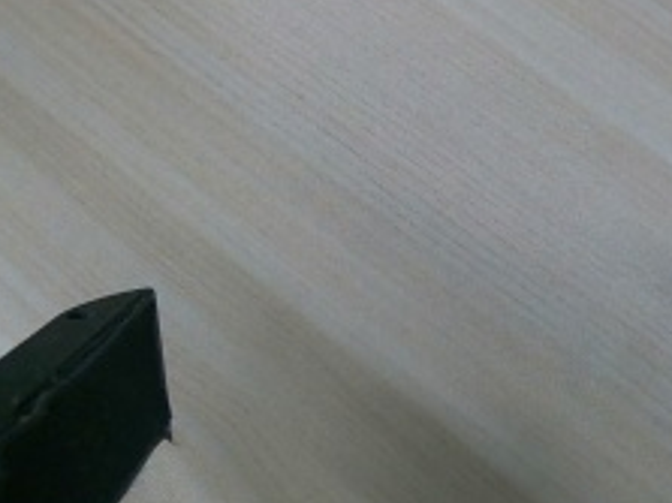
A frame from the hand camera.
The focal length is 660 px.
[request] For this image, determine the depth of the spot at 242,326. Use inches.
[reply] 5.7 in.
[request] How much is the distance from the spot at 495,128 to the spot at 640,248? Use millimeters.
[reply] 44 mm.
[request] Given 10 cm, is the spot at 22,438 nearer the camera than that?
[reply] Yes.
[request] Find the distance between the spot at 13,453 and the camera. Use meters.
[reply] 0.063 m.
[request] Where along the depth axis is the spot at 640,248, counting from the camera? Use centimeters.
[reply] 14.3 cm.
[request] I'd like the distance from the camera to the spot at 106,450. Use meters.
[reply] 0.078 m.
